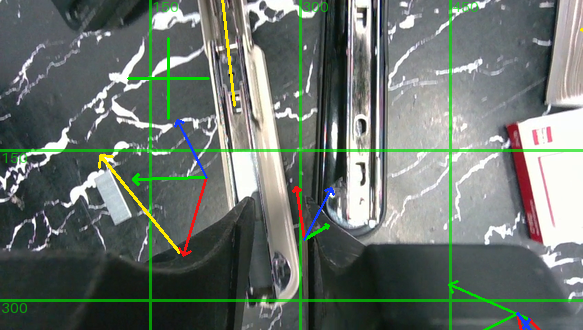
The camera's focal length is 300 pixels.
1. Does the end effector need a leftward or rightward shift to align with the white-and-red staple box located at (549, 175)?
Right.
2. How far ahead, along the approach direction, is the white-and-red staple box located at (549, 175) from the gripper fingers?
0.015m.
